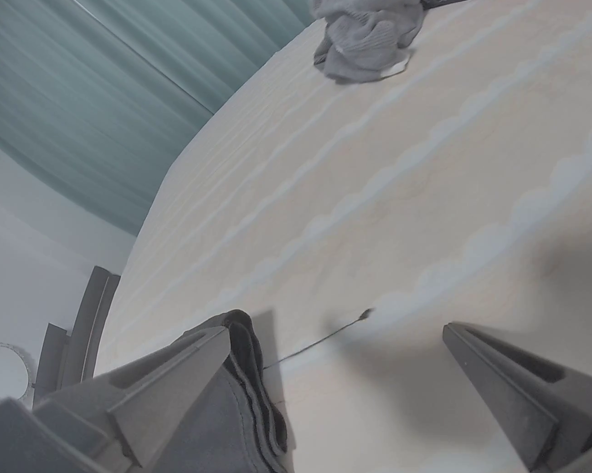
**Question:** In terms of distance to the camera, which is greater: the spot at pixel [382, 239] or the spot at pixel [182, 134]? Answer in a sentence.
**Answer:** Looking at the spot at pixel [382, 239] and the spot at pixel [182, 134], the one further back is the spot at pixel [182, 134].

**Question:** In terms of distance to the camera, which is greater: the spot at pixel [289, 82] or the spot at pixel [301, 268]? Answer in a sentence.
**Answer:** Looking at the spot at pixel [289, 82] and the spot at pixel [301, 268], the one further back is the spot at pixel [289, 82].

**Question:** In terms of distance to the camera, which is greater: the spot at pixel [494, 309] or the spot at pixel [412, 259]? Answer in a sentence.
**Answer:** Looking at the spot at pixel [494, 309] and the spot at pixel [412, 259], the one further back is the spot at pixel [412, 259].

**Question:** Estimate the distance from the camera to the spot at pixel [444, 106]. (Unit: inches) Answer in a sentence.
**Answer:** The camera is separated from the spot at pixel [444, 106] by 5.2 inches.

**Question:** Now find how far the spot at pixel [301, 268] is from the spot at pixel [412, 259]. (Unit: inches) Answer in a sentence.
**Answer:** The segment joining the spot at pixel [412, 259] and the spot at pixel [301, 268] has a length of 3.0 inches.

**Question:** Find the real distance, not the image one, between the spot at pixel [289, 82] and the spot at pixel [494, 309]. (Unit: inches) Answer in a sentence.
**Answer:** The actual distance between the spot at pixel [289, 82] and the spot at pixel [494, 309] is close to 19.3 inches.

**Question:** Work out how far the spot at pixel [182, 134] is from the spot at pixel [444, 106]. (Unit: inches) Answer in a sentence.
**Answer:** The spot at pixel [182, 134] and the spot at pixel [444, 106] are 68.3 inches apart.

